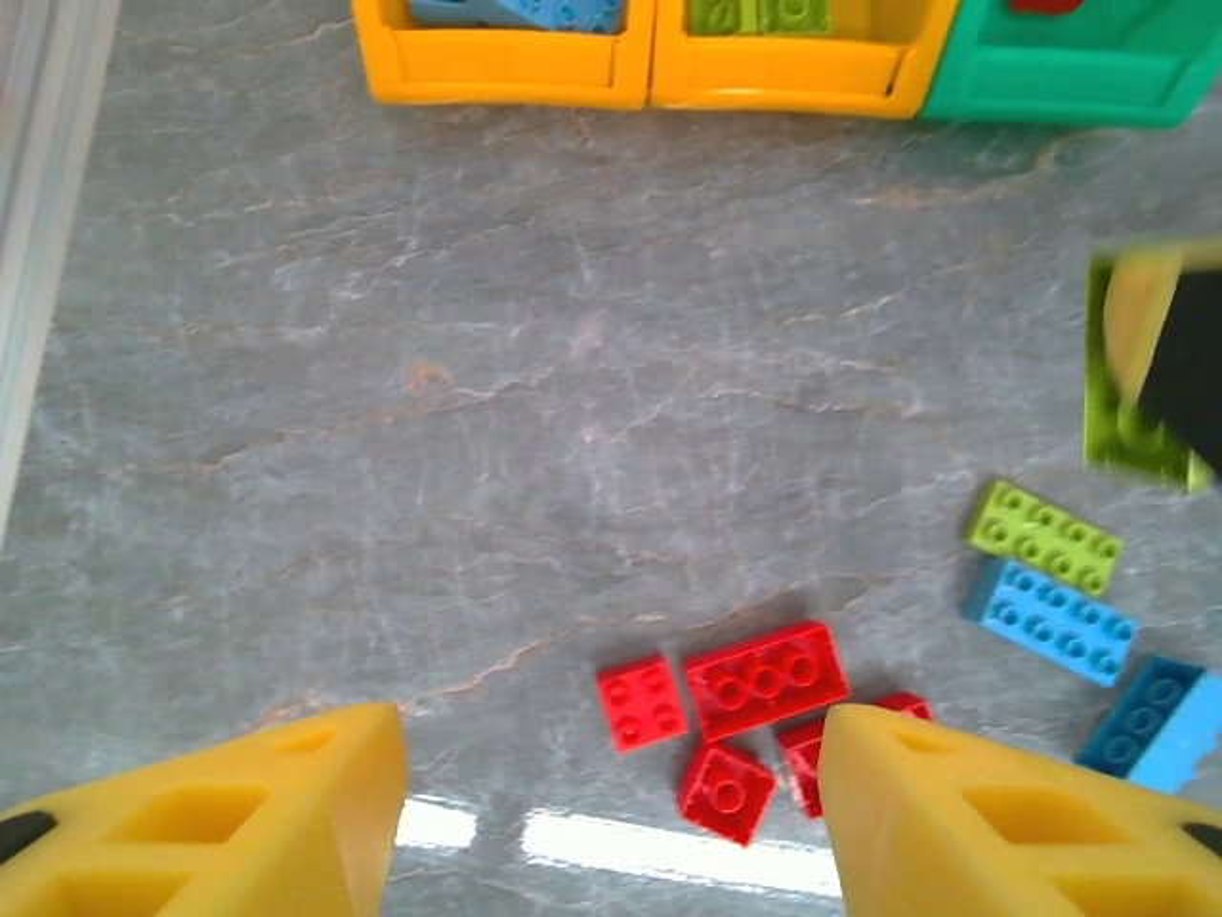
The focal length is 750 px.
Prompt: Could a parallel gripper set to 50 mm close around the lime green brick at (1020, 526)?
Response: yes

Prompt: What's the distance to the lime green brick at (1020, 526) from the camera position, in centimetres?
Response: 33.7 cm, roughly.

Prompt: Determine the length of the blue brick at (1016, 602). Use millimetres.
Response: I'd guess 67 mm.

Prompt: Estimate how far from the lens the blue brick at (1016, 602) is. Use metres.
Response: Looks like 0.325 m.

